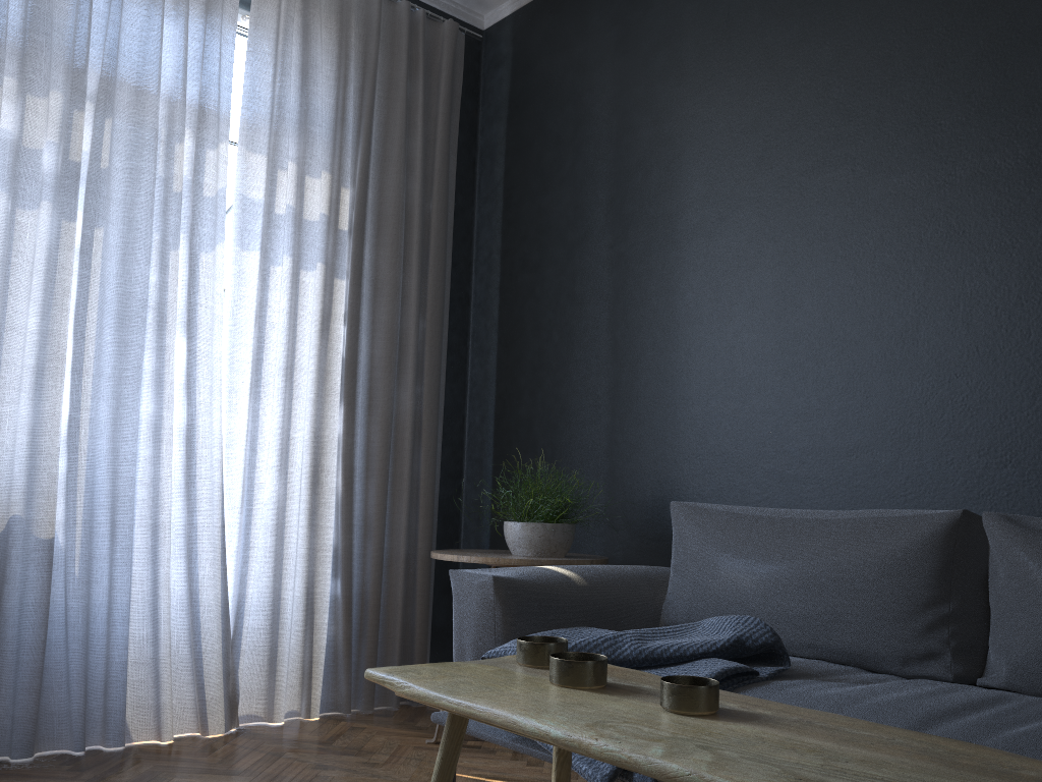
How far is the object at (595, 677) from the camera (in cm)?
110.3
